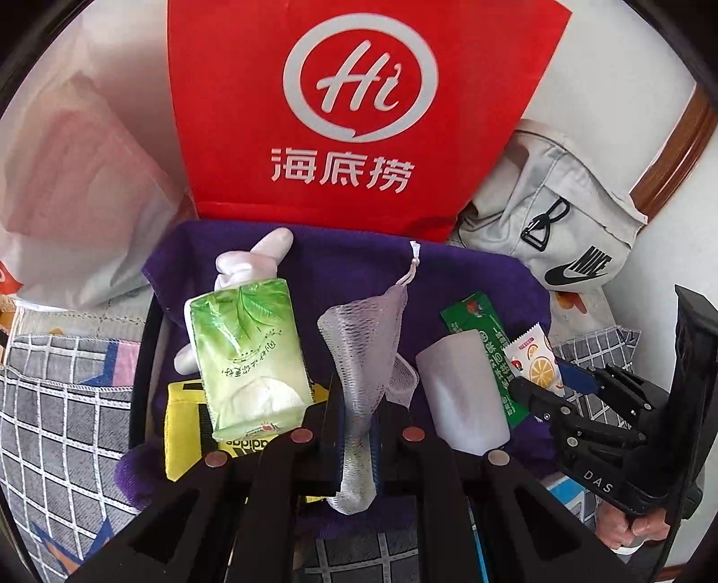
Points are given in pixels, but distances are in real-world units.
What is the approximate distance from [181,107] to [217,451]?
17.9 centimetres

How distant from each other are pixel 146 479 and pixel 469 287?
297 mm

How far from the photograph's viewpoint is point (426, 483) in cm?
5.6

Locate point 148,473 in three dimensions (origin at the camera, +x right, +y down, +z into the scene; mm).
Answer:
(-117, 92, 103)

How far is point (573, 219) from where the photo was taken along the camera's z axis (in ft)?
0.677

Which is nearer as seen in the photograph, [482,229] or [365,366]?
[365,366]

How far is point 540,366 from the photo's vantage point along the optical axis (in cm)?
16.7

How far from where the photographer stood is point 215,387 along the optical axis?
116 mm

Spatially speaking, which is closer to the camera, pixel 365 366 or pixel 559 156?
pixel 365 366

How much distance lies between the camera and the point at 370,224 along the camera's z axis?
8.44 inches

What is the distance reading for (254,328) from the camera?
0.127 meters

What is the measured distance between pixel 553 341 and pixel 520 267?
0.102 metres

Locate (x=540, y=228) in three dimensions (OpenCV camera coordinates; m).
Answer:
(0.187, -0.084, 0.223)

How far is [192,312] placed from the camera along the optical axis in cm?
12.6

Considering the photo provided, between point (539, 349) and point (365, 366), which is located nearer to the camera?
point (365, 366)

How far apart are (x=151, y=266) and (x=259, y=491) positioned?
6.88 inches

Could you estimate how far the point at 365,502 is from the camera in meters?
0.103

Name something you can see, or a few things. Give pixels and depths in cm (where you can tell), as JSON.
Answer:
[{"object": "white block", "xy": [462, 395], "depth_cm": 16.1}, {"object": "green tissue pack", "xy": [247, 354], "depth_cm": 12.3}, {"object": "white plush toy", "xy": [256, 260], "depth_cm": 16.0}, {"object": "green sachet", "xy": [485, 332]}, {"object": "red paper bag", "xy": [359, 112], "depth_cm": 12.9}, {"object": "purple towel", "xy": [350, 269], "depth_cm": 22.8}]
